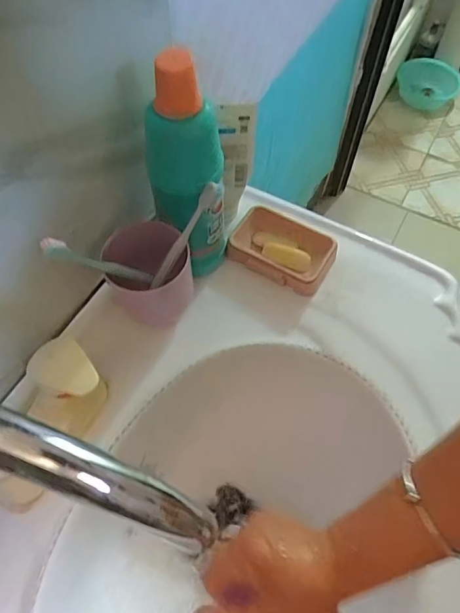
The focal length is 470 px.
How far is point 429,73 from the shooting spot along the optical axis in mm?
1740

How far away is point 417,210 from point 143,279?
4.132 feet

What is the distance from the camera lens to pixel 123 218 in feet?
1.675

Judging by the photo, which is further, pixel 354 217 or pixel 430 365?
pixel 354 217

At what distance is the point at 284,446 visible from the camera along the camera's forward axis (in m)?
0.619

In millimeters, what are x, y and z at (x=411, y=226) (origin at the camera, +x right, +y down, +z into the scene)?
(575, -255, 1488)

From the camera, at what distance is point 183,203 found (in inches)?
18.51

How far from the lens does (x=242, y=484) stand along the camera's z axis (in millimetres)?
622

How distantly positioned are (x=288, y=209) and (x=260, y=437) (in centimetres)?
29.9

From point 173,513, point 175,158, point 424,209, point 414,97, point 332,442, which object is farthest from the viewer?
point 414,97

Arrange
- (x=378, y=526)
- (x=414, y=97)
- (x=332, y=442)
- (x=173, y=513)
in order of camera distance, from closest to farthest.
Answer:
(x=173, y=513) < (x=378, y=526) < (x=332, y=442) < (x=414, y=97)

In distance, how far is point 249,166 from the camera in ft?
1.782

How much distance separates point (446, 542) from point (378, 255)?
13.18 inches

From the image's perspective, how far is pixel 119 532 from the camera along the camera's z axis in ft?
1.666

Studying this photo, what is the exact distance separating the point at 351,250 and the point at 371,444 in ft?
0.811

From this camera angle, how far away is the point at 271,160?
137.1 cm

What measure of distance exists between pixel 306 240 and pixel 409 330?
0.157 meters

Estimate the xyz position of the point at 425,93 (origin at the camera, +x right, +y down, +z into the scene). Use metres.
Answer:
(0.715, -0.777, 1.713)

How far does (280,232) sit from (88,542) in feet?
1.312

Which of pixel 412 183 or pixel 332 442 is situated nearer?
pixel 332 442

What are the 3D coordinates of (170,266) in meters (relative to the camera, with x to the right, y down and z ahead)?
(-0.060, -0.041, 0.474)

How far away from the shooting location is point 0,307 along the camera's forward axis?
1.311ft

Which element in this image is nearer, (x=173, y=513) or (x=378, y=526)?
(x=173, y=513)
